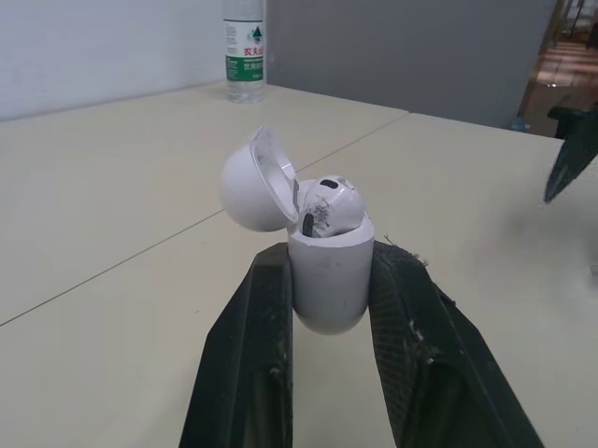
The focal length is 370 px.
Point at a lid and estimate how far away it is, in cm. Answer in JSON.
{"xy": [258, 184], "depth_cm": 7.3}
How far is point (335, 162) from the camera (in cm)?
40.4
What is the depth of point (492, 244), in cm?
27.3
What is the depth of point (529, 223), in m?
0.30
